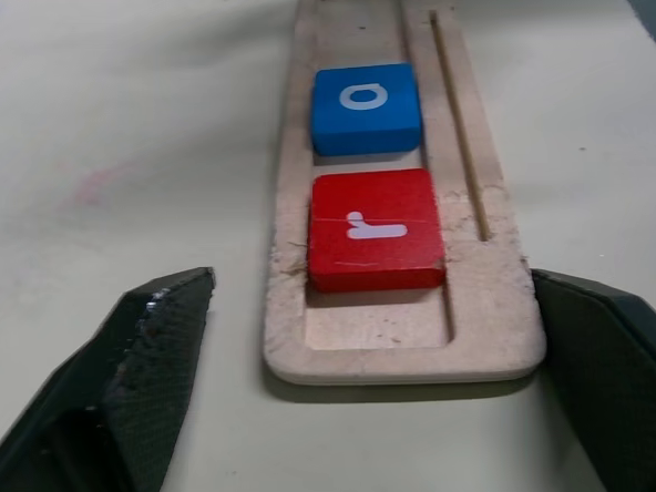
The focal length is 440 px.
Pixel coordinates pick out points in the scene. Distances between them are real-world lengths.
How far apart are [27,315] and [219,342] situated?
5.2 cm

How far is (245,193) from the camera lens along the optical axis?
0.13m

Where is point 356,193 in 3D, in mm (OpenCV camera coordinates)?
(7, -13, 105)

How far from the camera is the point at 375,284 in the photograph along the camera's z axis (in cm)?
9.5

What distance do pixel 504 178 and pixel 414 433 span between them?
0.228ft

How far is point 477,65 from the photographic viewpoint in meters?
0.15

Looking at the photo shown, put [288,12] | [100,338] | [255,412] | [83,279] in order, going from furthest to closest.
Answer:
[288,12]
[83,279]
[255,412]
[100,338]

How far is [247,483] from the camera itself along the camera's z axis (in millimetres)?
81

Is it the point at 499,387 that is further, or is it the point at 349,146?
the point at 349,146

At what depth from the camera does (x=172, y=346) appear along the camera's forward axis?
79 millimetres

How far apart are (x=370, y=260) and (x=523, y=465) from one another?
4.8 centimetres

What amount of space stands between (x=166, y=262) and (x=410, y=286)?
0.06 meters

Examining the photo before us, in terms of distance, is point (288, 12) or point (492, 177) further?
point (288, 12)

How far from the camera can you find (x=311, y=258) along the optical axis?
0.314 ft

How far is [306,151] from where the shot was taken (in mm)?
122

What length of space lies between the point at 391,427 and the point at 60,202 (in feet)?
0.38

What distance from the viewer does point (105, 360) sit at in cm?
6.3

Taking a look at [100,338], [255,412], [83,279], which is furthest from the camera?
[83,279]

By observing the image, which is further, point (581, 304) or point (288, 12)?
point (288, 12)

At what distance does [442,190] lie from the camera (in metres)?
0.11

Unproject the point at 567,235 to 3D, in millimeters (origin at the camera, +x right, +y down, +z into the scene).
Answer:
(57, -2, 103)

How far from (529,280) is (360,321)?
1.44 inches

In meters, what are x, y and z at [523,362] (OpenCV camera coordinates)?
(0.037, 0.022, 0.082)
